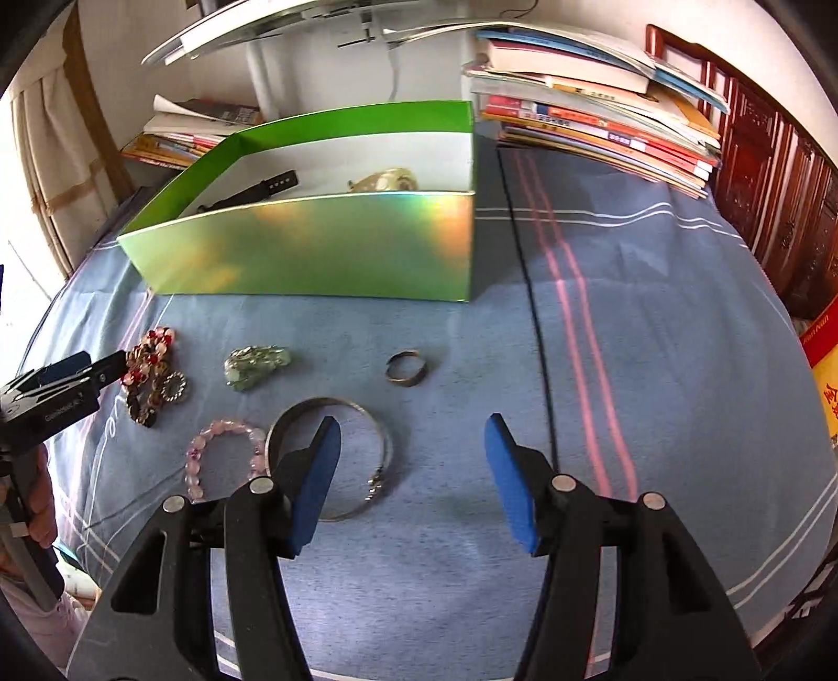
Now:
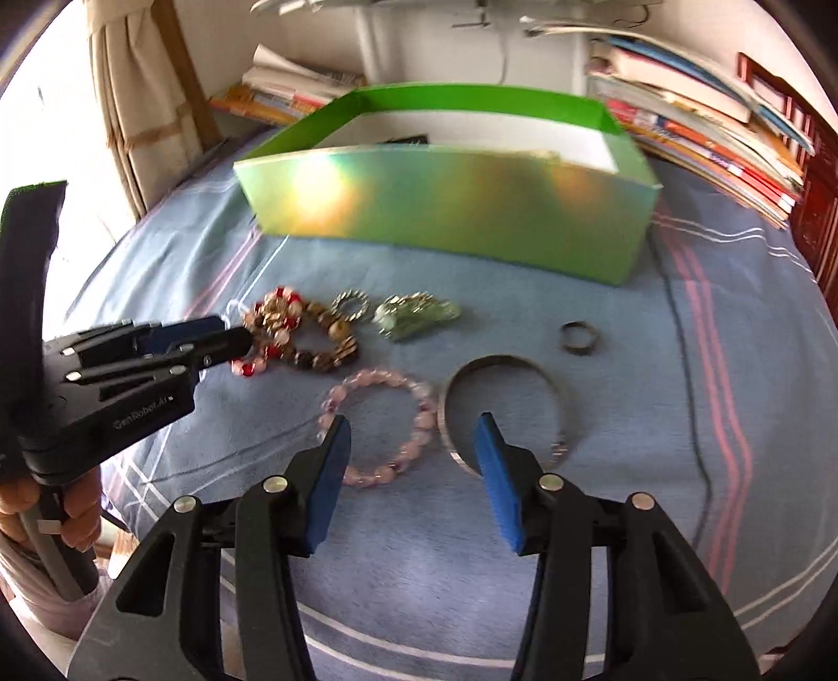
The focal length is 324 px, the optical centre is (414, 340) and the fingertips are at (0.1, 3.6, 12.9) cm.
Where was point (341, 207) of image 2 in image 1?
[201, 266]
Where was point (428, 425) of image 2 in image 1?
[259, 467]
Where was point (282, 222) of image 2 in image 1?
[165, 284]
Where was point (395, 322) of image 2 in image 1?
[239, 374]
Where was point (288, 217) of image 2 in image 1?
[169, 278]
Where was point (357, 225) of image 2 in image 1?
[221, 280]
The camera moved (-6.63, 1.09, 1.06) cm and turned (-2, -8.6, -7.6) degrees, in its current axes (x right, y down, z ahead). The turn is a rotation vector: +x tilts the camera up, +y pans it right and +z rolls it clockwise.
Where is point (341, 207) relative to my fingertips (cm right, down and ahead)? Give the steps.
Same point in image 1: (201, 266)
Lens distortion: too large to triangulate
Depth ~ 19.6 cm
Right of the camera ~ -4.8 cm
Down from the camera ~ -8.8 cm
Offset = (right, down, depth) - fingertips = (-4.8, -8.8, 19.6) - (0.1, 3.6, 12.9) = (-4.9, -12.4, 6.7) cm
If I closed now, would that point be between the fingertips? no
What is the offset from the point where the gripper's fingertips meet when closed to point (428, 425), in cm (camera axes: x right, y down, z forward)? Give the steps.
Same point in image 1: (259, 467)
Lens distortion: too large to triangulate
Depth ~ 13.9 cm
Right of the camera ~ 0.6 cm
Down from the camera ~ 3.8 cm
Offset = (right, down, depth) - fingertips = (0.6, 3.8, 13.9) - (0.1, 3.6, 12.9) = (0.5, 0.2, 1.0) cm
If I closed now, would that point be between the fingertips? maybe
